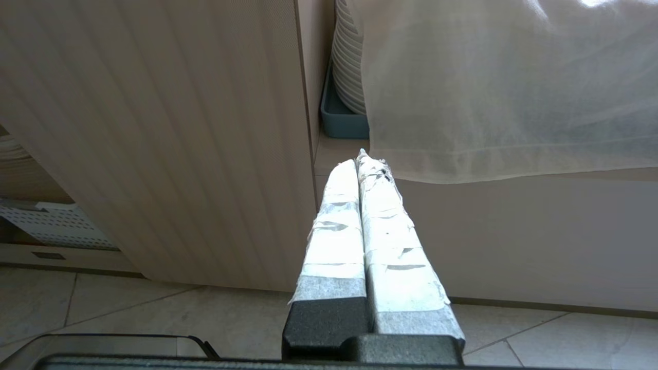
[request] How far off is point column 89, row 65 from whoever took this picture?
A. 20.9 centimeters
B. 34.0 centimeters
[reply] B.
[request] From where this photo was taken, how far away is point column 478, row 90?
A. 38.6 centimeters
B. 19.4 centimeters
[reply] A.
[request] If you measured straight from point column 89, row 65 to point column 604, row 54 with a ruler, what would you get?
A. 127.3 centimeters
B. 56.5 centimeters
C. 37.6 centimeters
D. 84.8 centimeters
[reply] B.
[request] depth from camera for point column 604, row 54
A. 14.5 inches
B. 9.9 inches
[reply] A.
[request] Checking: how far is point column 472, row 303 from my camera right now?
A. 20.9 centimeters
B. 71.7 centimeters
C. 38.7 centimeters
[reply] B.
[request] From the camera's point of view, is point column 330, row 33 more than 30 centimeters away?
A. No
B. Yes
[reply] B.
